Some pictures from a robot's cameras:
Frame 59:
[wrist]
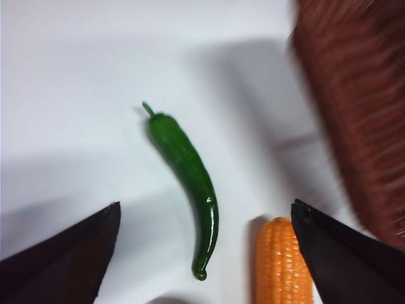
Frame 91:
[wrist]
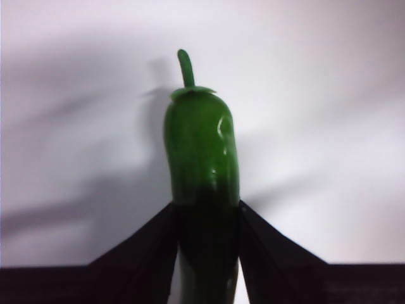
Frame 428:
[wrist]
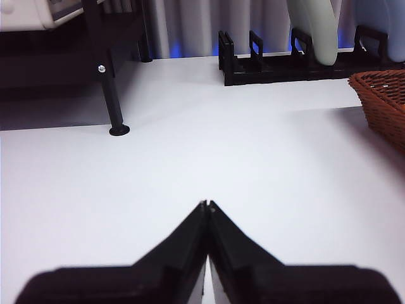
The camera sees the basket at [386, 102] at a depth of 0.322 m.
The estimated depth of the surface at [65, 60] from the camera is 0.341 m.
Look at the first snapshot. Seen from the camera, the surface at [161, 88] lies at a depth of 0.342 m.
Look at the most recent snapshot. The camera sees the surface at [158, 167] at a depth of 0.337 m.
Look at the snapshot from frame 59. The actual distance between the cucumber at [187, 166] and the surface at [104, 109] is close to 0.105 m.
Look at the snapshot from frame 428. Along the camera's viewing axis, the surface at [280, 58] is 0.629 m out.
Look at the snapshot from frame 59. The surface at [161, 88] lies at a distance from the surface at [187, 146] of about 0.095 m.
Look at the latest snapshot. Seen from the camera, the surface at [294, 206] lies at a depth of 0.276 m.
